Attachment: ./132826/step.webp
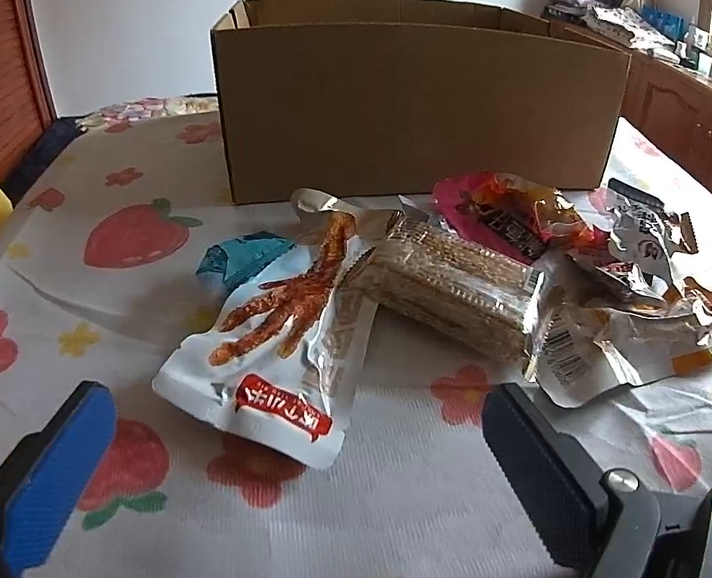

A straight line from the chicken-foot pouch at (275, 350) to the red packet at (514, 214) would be sixteen centimetres long.
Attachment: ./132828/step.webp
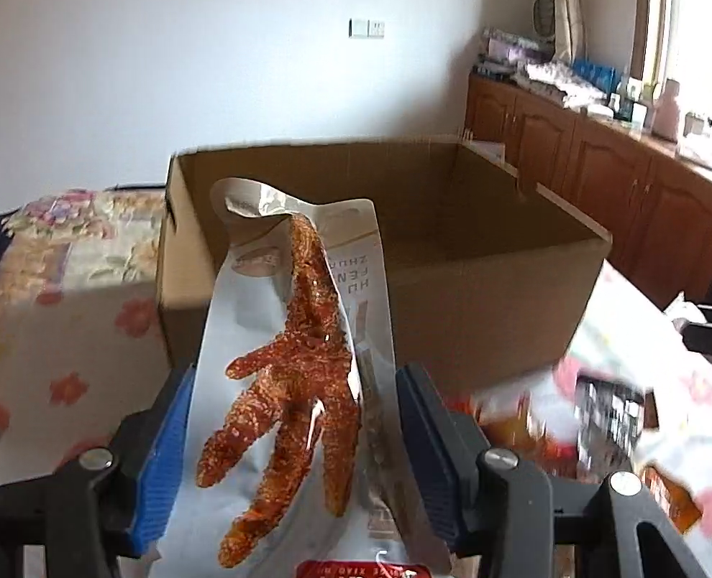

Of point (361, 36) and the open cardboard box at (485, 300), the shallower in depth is the open cardboard box at (485, 300).
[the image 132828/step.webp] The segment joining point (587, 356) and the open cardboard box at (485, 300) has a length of eighteen centimetres.
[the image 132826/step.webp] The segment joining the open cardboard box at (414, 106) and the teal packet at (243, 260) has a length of fifteen centimetres.
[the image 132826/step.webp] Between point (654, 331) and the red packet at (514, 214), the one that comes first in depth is point (654, 331).
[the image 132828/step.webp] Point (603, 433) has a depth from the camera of twenty-six centimetres.
